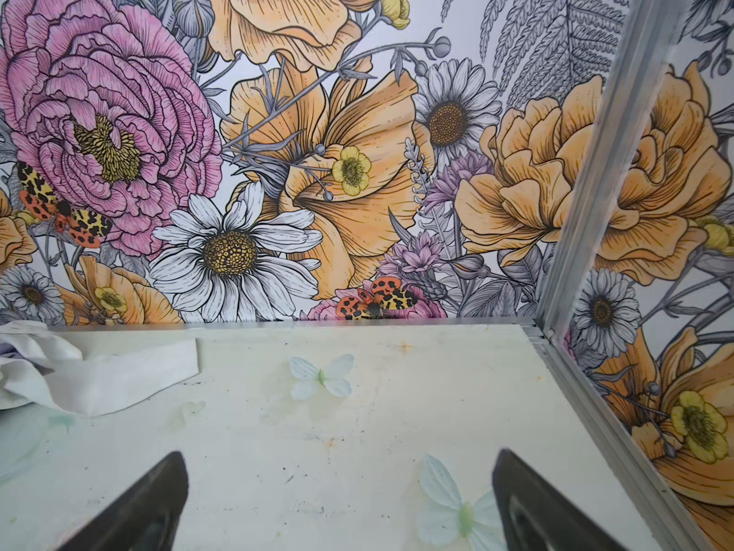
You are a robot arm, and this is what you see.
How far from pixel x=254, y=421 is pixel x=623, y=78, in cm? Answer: 61.8
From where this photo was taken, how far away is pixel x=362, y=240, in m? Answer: 0.528
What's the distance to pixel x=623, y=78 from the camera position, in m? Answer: 0.421
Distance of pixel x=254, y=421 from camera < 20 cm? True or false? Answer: False.
